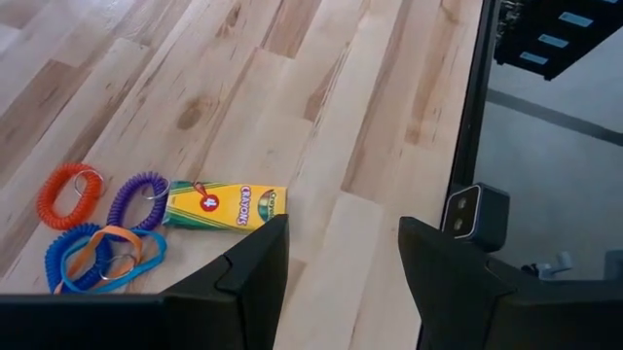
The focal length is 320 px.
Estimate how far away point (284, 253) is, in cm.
9.5
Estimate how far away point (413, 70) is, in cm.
34.3
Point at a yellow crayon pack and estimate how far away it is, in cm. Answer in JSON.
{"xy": [208, 205], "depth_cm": 25.8}
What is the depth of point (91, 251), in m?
0.241
